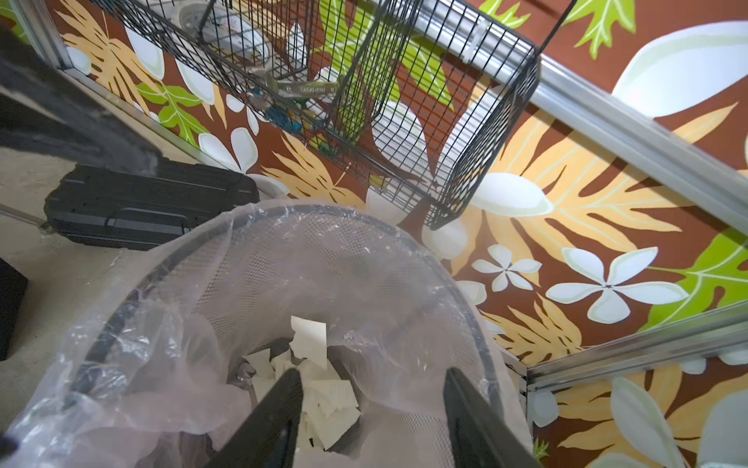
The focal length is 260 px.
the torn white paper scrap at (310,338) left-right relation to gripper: Left.
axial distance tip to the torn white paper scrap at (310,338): 16.9 cm.
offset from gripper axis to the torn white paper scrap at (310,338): Left 7.8 cm, then down 16.1 cm.
